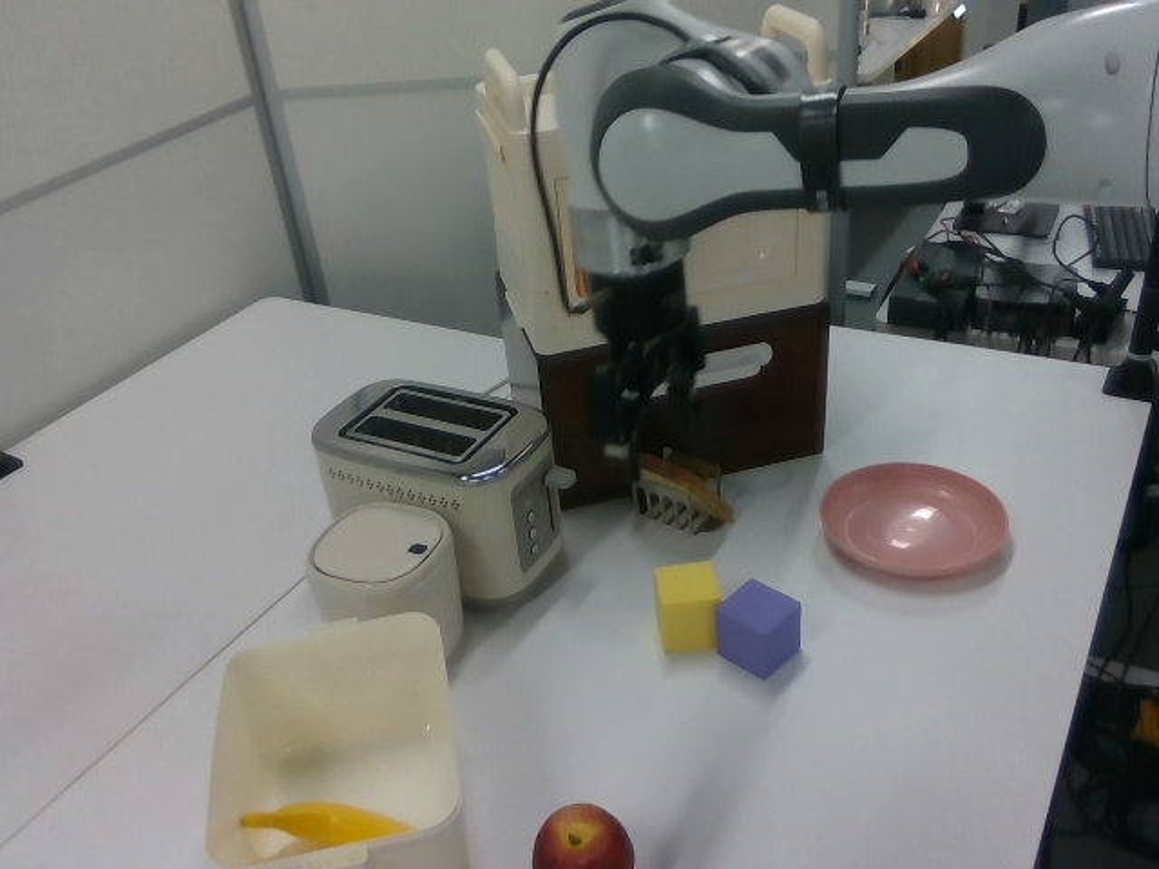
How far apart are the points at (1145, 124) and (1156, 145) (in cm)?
1.3
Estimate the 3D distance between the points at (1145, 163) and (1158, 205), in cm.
3.9
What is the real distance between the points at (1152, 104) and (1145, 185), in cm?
4.5
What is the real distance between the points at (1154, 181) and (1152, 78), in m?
0.054
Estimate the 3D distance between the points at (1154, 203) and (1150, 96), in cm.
6.6
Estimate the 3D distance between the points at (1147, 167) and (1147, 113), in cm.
2.9
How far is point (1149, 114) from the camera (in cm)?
56.4
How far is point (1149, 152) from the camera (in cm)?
57.2
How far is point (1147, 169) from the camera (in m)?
0.579
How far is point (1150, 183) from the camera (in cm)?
58.6
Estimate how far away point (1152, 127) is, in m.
0.565
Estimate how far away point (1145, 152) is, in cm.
57.3
